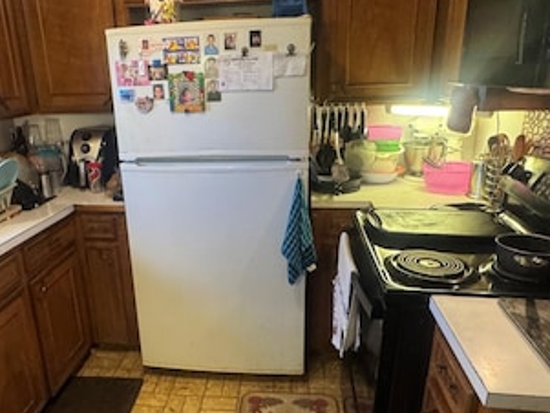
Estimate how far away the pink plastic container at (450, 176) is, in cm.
228.3
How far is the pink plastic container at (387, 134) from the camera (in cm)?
262.5
